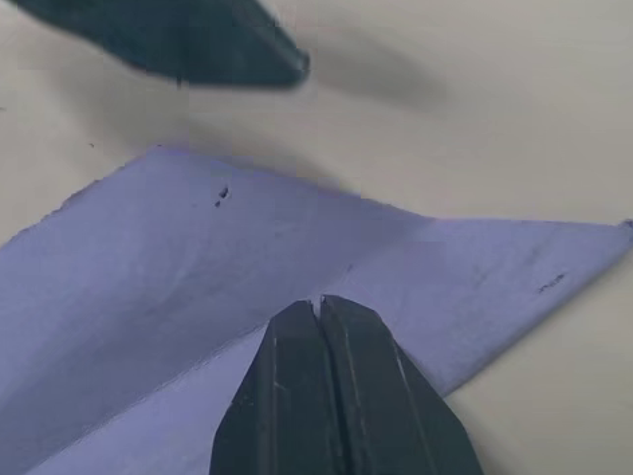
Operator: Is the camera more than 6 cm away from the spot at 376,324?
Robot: Yes.
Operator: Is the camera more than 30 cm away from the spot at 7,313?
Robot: No.
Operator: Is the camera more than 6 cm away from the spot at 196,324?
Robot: Yes.
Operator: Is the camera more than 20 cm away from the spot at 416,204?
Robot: No.
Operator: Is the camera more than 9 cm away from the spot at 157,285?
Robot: Yes.
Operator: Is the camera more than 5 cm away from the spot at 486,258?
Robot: Yes.
